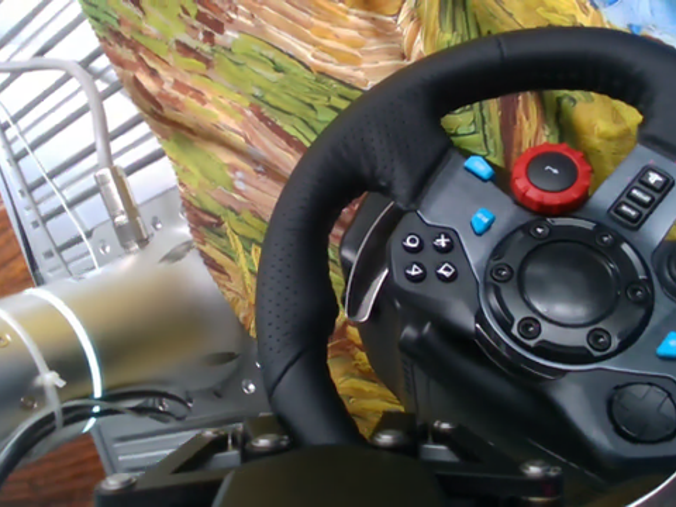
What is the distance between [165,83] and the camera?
0.58 m

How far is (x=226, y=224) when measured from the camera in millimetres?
566

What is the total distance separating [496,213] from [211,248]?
0.34 metres

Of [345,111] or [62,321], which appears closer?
[345,111]

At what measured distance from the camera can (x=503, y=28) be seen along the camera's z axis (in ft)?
1.34

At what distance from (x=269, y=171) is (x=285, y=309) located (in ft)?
0.93

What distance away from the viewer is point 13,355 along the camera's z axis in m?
0.44

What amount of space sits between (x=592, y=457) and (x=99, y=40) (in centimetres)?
57.1

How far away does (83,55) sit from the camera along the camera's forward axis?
25.18 inches

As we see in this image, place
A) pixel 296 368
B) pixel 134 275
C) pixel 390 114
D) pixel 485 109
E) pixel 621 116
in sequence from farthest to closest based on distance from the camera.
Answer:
pixel 134 275 > pixel 485 109 > pixel 621 116 > pixel 390 114 > pixel 296 368

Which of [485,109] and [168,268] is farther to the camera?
[168,268]

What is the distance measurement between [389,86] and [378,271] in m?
0.09

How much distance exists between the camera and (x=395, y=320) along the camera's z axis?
35.1 centimetres

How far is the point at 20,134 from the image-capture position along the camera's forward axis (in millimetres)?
727

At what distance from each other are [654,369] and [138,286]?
0.41 meters

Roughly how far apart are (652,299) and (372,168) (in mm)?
134

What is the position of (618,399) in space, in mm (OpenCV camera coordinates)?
(109, 57, 249)

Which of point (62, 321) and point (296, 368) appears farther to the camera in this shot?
point (62, 321)

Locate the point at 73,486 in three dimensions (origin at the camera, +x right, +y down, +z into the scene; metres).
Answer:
(-0.413, 0.365, 1.005)

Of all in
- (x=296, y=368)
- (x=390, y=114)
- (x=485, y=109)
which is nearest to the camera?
(x=296, y=368)

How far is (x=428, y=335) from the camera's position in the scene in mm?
332

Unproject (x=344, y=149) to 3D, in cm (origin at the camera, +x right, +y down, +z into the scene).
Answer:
(0.3, -4.9, 30.2)

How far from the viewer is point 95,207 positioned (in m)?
0.69
